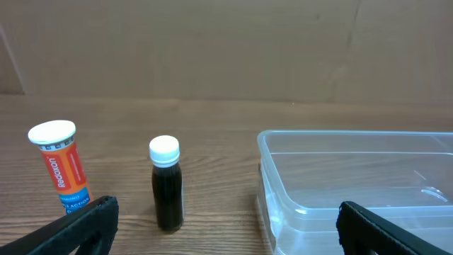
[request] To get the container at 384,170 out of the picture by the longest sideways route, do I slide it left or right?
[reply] Left
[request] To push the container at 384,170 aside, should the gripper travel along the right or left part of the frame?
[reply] Right
